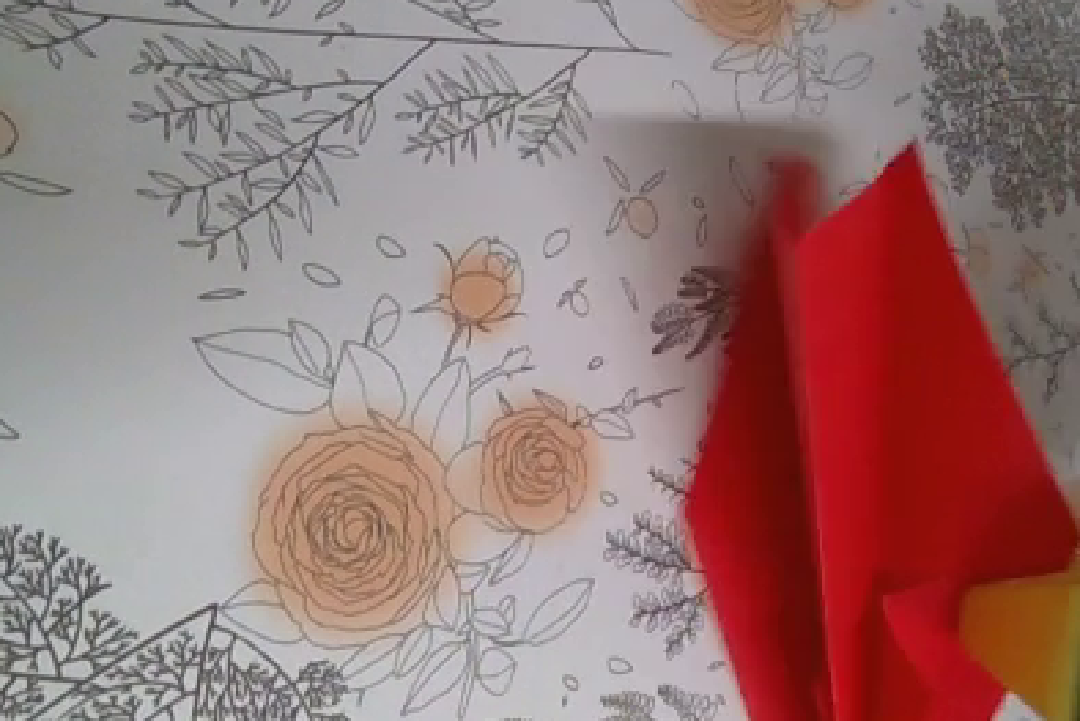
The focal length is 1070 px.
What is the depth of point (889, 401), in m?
0.265
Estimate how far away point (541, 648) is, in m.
0.224
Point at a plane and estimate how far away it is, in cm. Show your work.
Location: (873, 486)
Edge pixels: (689, 535), (1031, 426)
Apparent size = sqrt((1031 - 689)**2 + (535 - 426)**2) = 359 px
Actual size ~ 8.8 cm
Distance from the camera = focal length * actual size / apparent size = 1070 * 8.8 / 359 = 26.2 cm
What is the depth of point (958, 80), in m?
0.328
